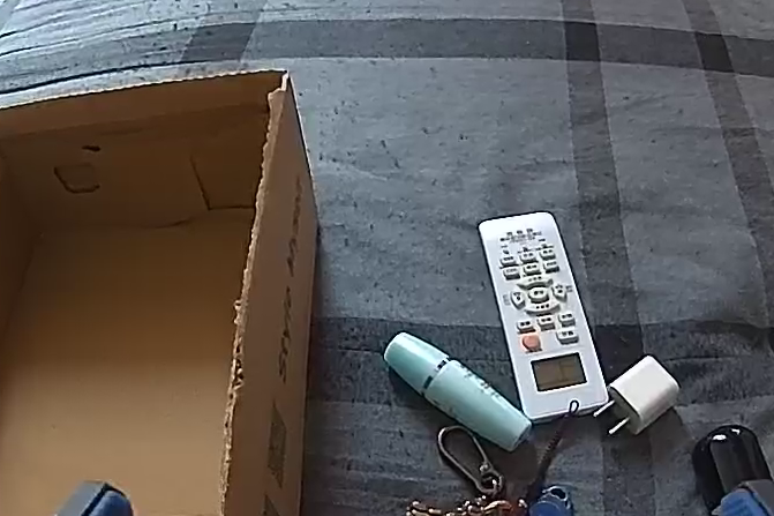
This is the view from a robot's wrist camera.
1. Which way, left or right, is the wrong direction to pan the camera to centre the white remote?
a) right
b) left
b) left
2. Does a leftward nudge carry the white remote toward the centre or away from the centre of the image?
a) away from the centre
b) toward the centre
b) toward the centre
